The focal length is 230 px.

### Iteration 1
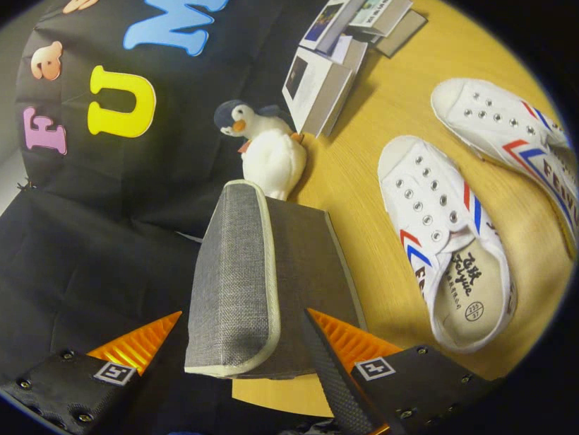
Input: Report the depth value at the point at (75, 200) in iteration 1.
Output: 808mm
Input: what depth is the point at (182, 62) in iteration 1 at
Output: 513mm

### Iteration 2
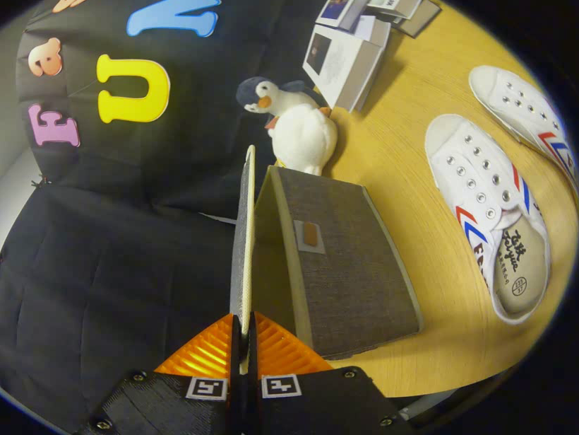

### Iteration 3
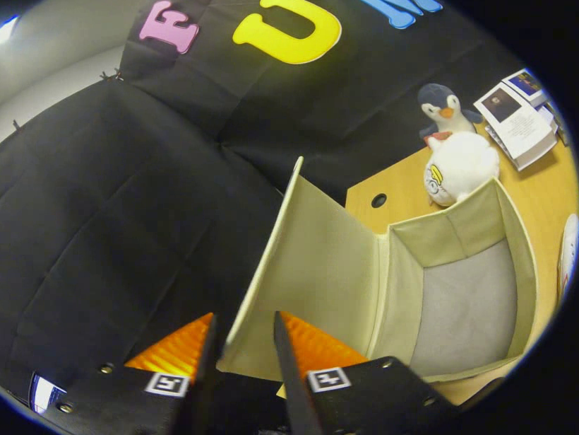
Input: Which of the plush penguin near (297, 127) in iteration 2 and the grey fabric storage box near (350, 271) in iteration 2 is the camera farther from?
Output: The plush penguin

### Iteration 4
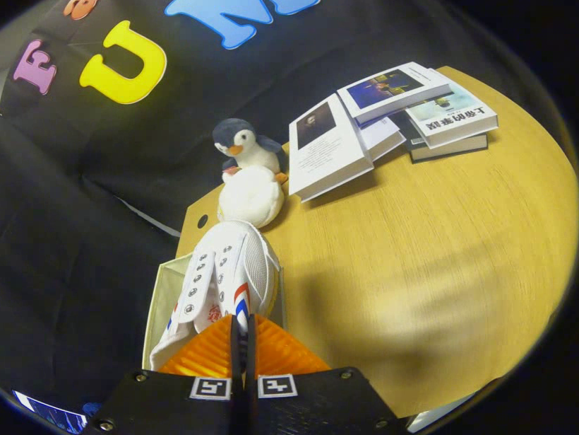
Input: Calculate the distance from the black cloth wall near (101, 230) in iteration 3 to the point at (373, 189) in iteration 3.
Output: 861mm
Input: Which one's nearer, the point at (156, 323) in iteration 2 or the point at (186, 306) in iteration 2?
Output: The point at (156, 323) in iteration 2
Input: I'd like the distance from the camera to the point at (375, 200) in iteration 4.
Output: 399mm
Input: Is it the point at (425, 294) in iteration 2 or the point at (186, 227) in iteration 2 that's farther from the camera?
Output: The point at (186, 227) in iteration 2
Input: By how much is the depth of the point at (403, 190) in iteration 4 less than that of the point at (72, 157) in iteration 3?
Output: 109mm
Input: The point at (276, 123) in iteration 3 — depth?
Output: 801mm
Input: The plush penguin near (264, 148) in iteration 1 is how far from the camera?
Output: 450mm
